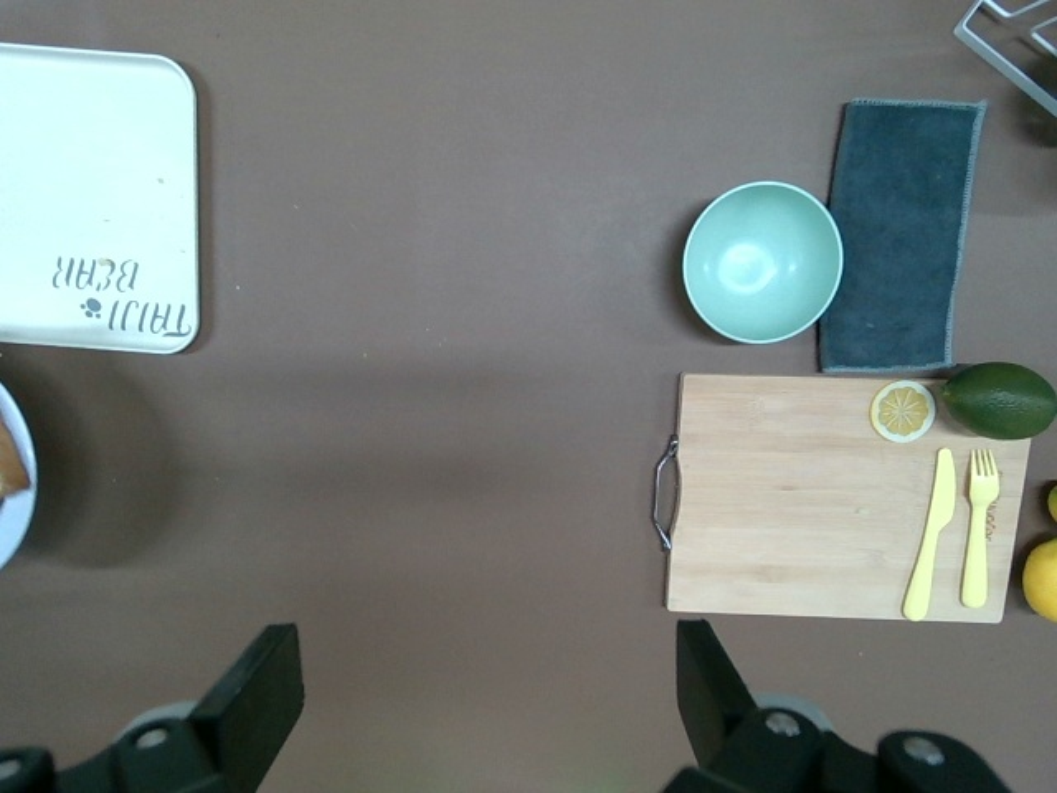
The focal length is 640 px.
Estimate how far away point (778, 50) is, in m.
0.55
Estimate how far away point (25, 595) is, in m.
0.65
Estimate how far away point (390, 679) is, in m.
0.66
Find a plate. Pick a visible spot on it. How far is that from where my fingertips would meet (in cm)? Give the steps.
Where the fingertips would meet: pixel (490, 631), depth: about 16.4 cm
Plate: pixel (96, 131), depth: about 57.5 cm
Ahead = object depth - fingertip depth = 57.5 - 16.4 = 41.1 cm
Right of the fingertips: about -38.5 cm
Down from the fingertips: about -30.3 cm
Total distance = sqrt(ahead^2 + right^2 + down^2) = sqrt(41.1^2 + (-38.5)^2 + (-30.3)^2) = 63.9 cm
